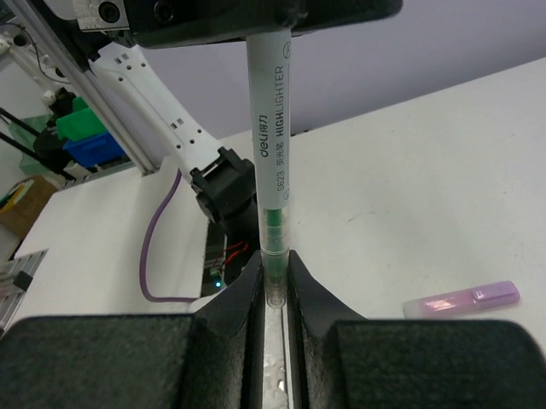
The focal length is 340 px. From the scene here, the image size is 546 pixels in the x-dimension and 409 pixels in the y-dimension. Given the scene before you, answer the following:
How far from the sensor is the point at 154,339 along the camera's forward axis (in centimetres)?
3.3

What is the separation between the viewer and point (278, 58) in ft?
0.232

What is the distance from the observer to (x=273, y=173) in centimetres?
9.6

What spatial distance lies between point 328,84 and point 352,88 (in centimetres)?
5.1

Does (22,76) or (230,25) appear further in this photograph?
(22,76)

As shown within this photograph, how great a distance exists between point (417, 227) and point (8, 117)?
79.53 inches

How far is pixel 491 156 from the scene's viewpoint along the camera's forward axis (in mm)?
497

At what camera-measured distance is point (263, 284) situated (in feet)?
0.336

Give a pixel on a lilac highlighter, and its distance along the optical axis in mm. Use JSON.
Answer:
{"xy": [465, 298], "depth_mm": 365}

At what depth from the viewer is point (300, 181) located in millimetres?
600

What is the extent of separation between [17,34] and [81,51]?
625 mm

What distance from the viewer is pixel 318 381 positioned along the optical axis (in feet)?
0.162

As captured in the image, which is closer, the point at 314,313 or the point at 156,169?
the point at 314,313

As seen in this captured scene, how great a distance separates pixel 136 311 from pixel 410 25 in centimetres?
67.8

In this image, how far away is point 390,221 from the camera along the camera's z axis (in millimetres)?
479

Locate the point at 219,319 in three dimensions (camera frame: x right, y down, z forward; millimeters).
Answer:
(-13, 25, 75)

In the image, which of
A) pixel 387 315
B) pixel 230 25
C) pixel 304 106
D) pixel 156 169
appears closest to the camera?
pixel 230 25

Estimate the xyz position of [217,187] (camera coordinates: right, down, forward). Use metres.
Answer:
(-0.081, -0.028, 0.435)
